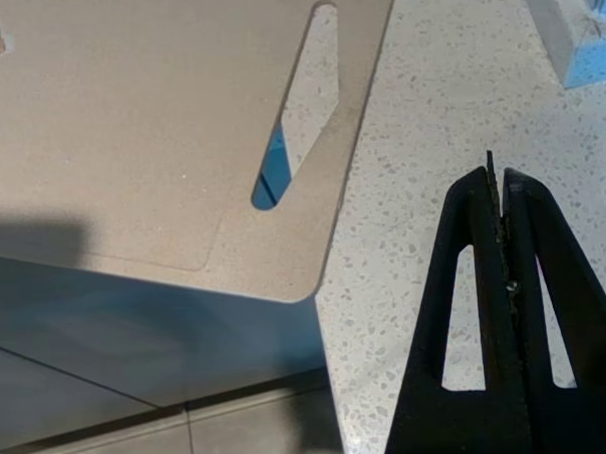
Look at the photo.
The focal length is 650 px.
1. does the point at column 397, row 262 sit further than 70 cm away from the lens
No.
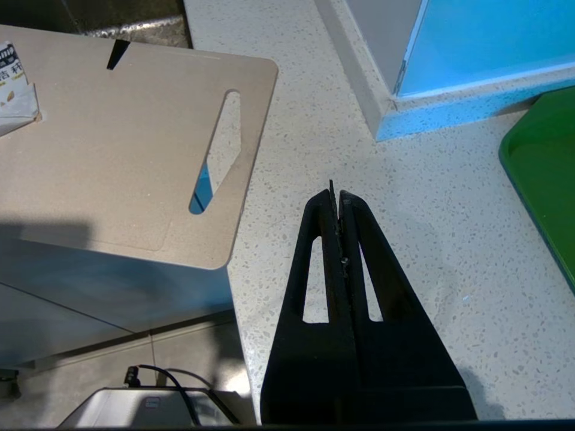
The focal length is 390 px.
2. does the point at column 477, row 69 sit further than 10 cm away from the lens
Yes.
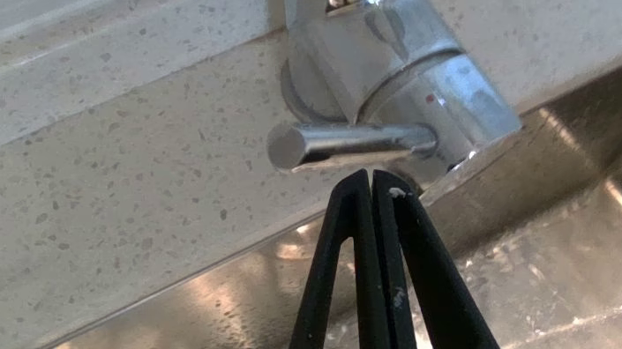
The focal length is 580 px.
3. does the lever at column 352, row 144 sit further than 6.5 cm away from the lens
Yes.
